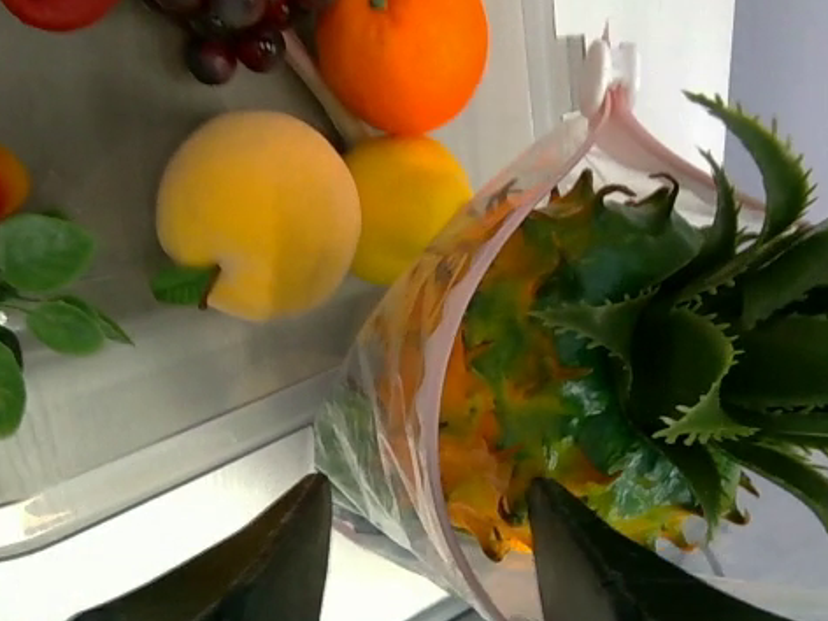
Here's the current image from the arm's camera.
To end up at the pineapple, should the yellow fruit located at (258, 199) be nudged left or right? right
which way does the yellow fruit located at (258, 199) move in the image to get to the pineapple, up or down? down
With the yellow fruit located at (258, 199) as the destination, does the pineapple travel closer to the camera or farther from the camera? farther
